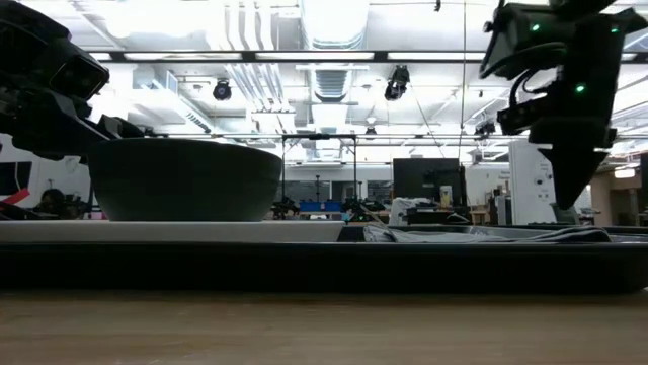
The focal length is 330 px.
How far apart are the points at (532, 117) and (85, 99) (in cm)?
51.6
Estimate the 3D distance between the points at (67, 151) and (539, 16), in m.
0.489
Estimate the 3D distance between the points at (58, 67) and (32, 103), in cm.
5.4
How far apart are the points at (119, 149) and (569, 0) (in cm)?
49.1
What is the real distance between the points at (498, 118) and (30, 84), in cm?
51.7
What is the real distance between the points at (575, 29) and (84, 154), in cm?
51.9
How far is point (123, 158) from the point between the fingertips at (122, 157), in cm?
1.4
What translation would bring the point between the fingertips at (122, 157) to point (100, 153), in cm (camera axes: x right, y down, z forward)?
-1.1, -0.3, -1.5
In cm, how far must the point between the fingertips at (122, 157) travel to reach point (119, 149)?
2.1
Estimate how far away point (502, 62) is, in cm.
36.2
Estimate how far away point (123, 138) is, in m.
0.425
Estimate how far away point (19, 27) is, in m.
0.348
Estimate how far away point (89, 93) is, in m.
0.370
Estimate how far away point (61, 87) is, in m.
0.343
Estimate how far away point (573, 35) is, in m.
0.341
